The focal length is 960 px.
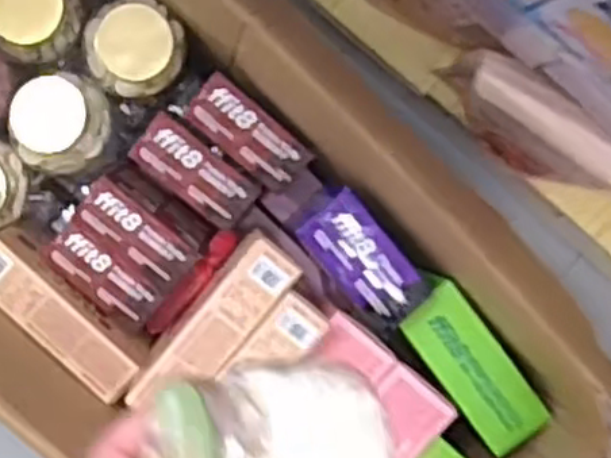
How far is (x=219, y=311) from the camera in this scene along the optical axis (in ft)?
2.35

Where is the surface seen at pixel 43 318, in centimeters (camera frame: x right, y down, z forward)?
(-21.0, 7.1, 75.4)

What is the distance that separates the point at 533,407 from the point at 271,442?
410mm

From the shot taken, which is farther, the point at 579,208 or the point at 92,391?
the point at 579,208

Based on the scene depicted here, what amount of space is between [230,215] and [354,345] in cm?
14.7

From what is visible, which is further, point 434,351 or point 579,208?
point 579,208

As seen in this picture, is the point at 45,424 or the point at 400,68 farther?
the point at 400,68

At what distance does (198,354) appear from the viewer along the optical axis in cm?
72.0

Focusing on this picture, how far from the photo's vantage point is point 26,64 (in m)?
0.82

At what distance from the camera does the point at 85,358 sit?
764mm

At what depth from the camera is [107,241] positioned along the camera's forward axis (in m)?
0.78

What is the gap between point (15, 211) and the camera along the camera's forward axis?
0.80 metres

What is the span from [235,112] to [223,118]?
0.01m

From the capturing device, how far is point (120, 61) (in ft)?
2.56

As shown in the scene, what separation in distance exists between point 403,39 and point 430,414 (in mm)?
356

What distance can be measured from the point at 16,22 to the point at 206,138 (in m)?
0.18

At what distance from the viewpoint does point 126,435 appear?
0.42 m

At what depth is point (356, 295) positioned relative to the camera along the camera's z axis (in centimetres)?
74.1

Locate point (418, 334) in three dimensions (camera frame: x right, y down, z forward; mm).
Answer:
(88, 83, 763)

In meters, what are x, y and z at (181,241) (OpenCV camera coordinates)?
(-0.102, 0.010, 0.786)

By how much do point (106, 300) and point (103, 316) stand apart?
14 mm
